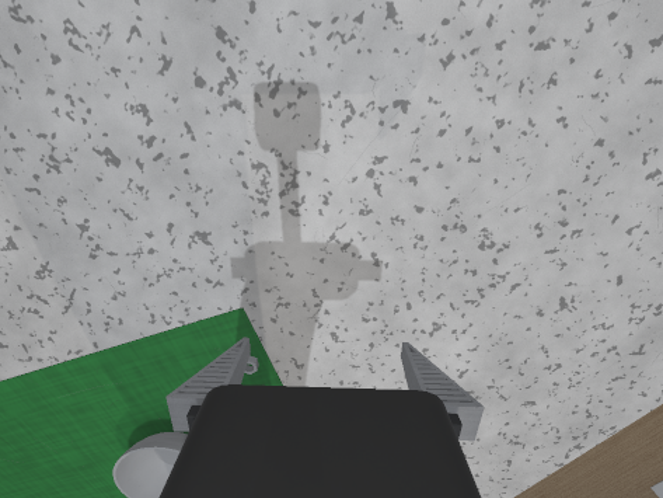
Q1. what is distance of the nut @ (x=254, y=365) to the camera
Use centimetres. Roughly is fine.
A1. about 32 centimetres

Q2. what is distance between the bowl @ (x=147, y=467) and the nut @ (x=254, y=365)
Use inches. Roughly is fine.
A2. about 8 inches

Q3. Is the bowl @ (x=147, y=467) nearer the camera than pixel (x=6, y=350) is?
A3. no

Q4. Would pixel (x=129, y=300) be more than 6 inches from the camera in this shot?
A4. yes

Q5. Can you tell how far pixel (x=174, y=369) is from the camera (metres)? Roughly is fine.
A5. about 0.33 metres

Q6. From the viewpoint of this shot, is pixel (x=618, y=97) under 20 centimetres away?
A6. no

